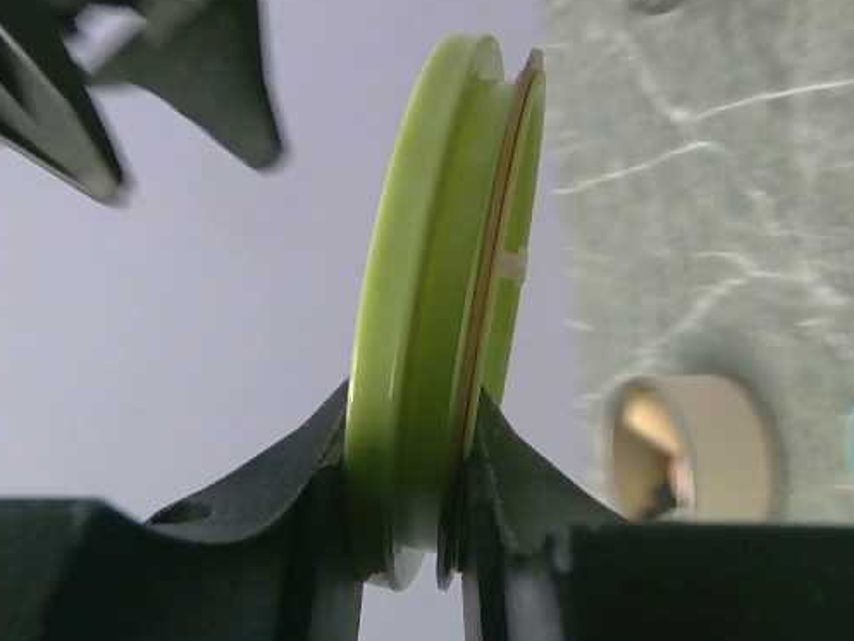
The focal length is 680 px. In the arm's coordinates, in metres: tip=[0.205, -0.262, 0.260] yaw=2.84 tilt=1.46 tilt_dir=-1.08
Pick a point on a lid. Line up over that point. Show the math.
Lid: pixel (439, 273)
Where the gripper would land: right of the picture
Offset right in the picture ≈ 0.047 m, after correcting for the viewing angle (in raw pixels, the point is left of the landing spot)
Offset up in the picture ≈ 0.028 m
Picture right, in the arm's axes = (cos(yaw), sin(yaw)) = (cos(2.84), sin(2.84)) = (-0.955, 0.297)
Picture up, in the arm's axes = (-sin(yaw), cos(yaw)) = (-0.297, -0.955)
Move = offset right × picture right + offset up × picture up = 0.047 × (-0.955, 0.297) + 0.028 × (-0.297, -0.955) = (-0.053, -0.013) m
Goal = tip + move = (0.205, -0.262) + (-0.053, -0.013) = (0.152, -0.275) m
Length of the move = √((-0.053)² + (-0.013)²) = 0.055 m
Lined up before moving (within 0.02 m)? 0.055 ≥ 0.02, so no
